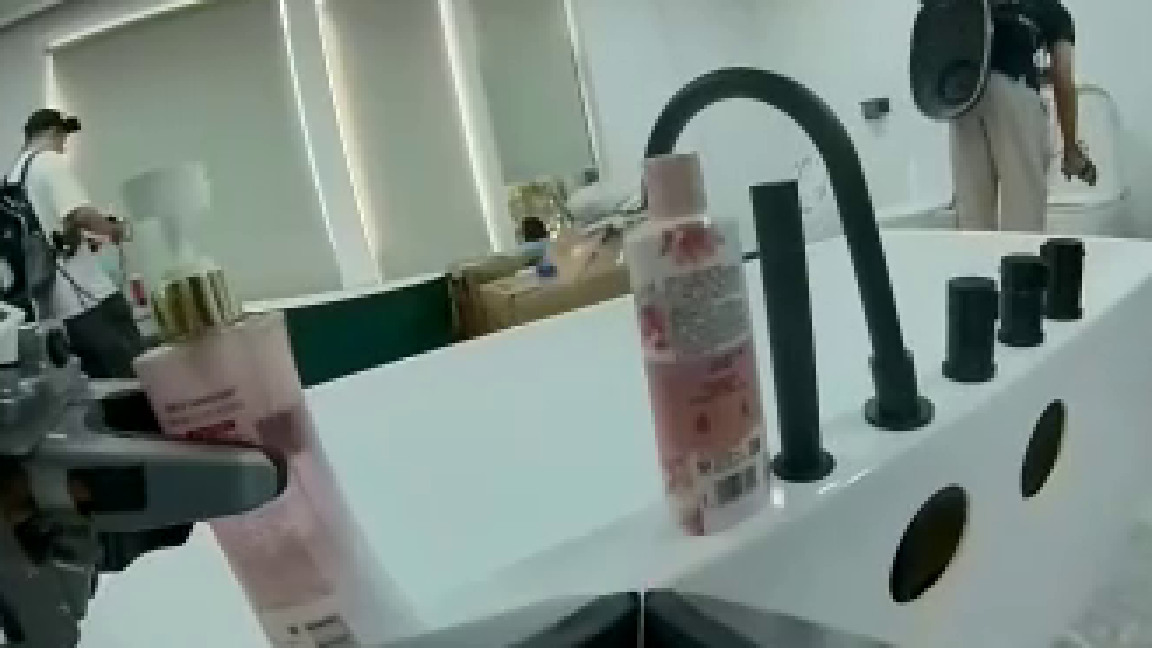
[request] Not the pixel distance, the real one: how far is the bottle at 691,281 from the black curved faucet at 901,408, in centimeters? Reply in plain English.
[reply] The bottle at 691,281 and the black curved faucet at 901,408 are 20.0 centimeters apart.
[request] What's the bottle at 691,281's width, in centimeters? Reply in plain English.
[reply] In reality, the bottle at 691,281 is 5.8 centimeters wide.
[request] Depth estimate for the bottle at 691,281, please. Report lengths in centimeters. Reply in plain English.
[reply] The camera is separated from the bottle at 691,281 by 24.7 centimeters.
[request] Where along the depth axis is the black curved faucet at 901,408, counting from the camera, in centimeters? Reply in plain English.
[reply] The black curved faucet at 901,408 has a depth from the camera of 34.7 centimeters.
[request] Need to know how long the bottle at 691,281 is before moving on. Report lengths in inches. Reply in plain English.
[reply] The maximum extent of the bottle at 691,281 is roughly 7.8 inches.
